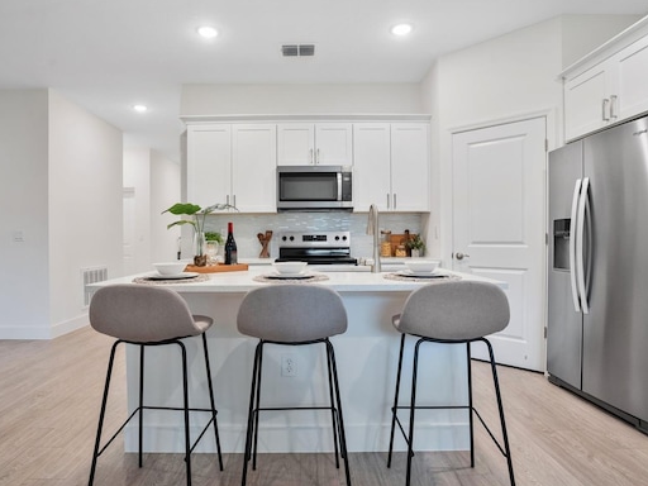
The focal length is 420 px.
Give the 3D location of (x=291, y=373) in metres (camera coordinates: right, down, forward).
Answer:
(-0.16, 0.64, 2.03)

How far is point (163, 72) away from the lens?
158 inches

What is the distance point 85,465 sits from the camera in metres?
1.93

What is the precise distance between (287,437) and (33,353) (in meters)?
3.03

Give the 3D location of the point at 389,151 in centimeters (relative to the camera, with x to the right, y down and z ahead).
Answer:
(64, -91, 417)

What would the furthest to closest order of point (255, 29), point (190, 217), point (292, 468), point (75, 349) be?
point (190, 217)
point (75, 349)
point (255, 29)
point (292, 468)

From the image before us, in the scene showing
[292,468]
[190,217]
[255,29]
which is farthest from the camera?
[190,217]

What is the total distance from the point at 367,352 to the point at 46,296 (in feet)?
12.5

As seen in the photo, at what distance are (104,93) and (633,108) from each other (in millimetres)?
4668

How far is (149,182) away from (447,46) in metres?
5.54

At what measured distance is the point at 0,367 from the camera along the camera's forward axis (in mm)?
3334

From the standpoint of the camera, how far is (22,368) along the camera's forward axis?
3.31 metres

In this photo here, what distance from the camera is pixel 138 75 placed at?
403 centimetres

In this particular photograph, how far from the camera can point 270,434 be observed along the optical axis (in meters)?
2.04

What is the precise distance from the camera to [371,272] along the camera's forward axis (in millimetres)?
2226

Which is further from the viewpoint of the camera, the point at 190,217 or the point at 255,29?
the point at 190,217

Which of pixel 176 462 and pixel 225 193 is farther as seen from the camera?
pixel 225 193

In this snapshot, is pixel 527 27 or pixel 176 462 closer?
pixel 176 462

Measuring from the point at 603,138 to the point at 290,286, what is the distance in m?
2.18

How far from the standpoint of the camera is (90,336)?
4426 millimetres

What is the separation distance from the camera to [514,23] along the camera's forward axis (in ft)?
10.7

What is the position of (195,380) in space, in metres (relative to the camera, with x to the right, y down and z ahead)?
(-0.63, 0.67, 2.01)

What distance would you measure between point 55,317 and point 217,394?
3304mm
